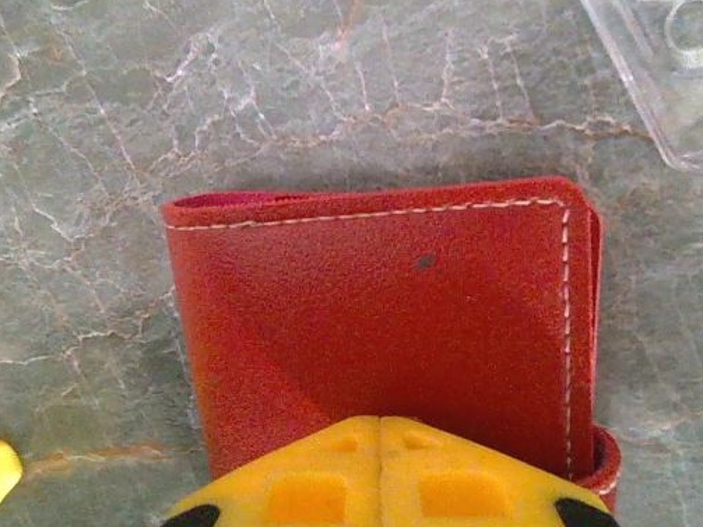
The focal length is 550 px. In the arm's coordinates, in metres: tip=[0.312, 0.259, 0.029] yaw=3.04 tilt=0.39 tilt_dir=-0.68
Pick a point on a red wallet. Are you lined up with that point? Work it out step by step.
Red wallet: at (436, 306)
Spot straight below the gripper: (410, 391)
Error right in the picture ≈ 0.009 m
Error up in the picture ≈ 0.025 m
Picture right, in the arm's axes = (cos(yaw), sin(yaw)) = (cos(3.04), sin(3.04)) = (-0.995, 0.101)
Picture up, in the arm's axes = (-sin(yaw), cos(yaw)) = (-0.101, -0.995)
Move = error right × picture right + error up × picture up = 0.009 × (-0.995, 0.101) + 0.025 × (-0.101, -0.995) = (-0.011, -0.024) m
Target = tip + move = (0.312, 0.259) + (-0.011, -0.024) = (0.301, 0.235) m
Length of the move = √((-0.011)² + (-0.024)²) = 0.026 m
Lined up (within 0.02 m)? 0.026 ≥ 0.02, so no
